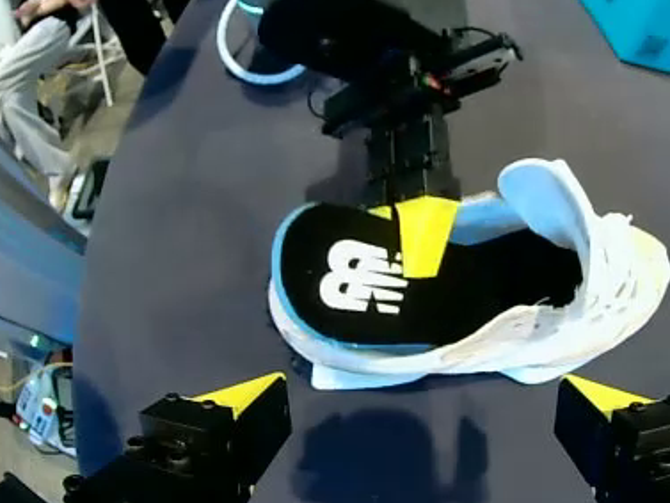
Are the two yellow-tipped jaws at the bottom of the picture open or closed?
They are open.
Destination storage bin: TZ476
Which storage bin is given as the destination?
TZ476
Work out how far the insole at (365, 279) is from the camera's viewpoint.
Roughly 169 millimeters.
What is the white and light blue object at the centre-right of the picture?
A shoe.
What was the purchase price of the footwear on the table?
The photo cannot show this.
